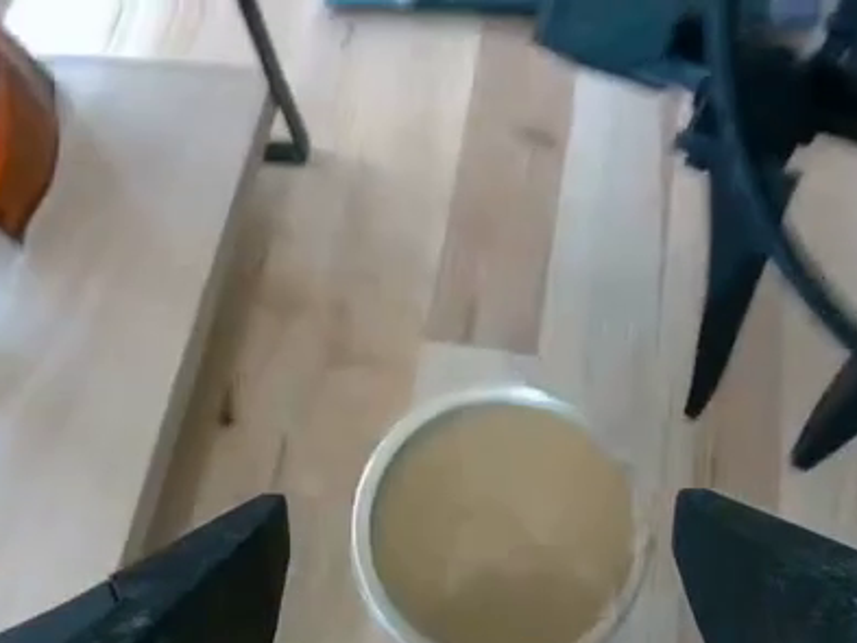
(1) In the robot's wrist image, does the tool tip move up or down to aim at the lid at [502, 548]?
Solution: down
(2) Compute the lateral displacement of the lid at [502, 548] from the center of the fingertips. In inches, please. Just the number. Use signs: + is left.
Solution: -0.3
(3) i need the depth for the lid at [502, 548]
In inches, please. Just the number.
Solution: 5.6
